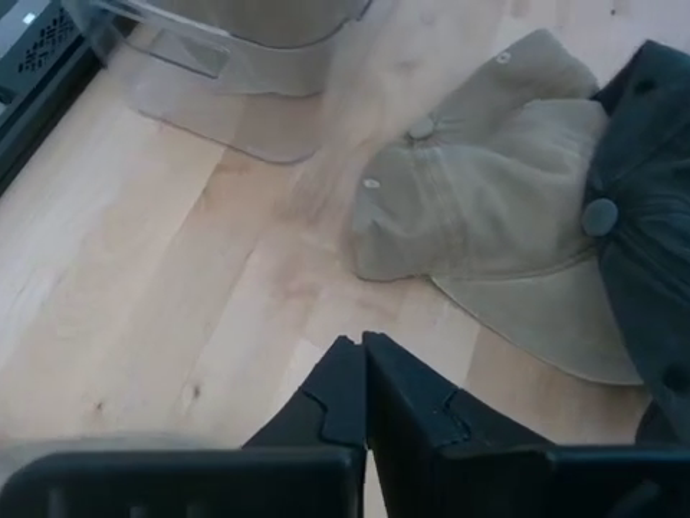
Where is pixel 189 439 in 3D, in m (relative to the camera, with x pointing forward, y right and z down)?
(0.236, -0.081, 0.094)

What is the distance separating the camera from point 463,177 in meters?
0.24

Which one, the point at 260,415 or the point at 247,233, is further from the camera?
the point at 247,233

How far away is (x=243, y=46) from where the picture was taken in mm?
207

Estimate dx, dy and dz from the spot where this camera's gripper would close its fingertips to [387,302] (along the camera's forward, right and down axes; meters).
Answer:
(0.166, 0.022, 0.005)

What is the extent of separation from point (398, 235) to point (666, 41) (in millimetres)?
311

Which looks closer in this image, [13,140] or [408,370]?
[408,370]

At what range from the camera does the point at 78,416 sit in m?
0.23

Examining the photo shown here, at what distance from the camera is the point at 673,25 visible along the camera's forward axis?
1.288 ft

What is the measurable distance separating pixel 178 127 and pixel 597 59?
319 millimetres

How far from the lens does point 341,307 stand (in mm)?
272

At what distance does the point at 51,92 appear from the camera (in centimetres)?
28.9

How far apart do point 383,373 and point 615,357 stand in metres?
0.22

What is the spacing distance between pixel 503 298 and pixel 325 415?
0.712ft

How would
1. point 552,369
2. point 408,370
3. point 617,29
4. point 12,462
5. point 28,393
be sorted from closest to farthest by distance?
1. point 408,370
2. point 12,462
3. point 28,393
4. point 552,369
5. point 617,29

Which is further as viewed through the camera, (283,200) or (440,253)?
(283,200)

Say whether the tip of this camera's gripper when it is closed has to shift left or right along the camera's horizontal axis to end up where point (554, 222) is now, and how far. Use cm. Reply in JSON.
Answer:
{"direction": "right", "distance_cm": 10.1}

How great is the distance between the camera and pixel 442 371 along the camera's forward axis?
263 mm

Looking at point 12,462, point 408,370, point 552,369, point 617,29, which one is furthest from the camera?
point 617,29

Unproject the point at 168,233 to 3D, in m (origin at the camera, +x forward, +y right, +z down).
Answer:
(0.278, -0.108, -0.015)

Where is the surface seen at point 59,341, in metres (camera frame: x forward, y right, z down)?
(0.247, -0.159, 0.046)

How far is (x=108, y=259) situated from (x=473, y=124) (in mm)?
239

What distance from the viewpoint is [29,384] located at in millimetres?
237

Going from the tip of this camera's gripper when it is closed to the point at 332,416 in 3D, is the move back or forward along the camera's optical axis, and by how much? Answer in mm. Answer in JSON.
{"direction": "back", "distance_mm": 44}

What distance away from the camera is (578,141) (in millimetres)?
246

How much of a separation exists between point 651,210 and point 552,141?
0.06m

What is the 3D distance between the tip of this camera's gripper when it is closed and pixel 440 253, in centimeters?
15.3
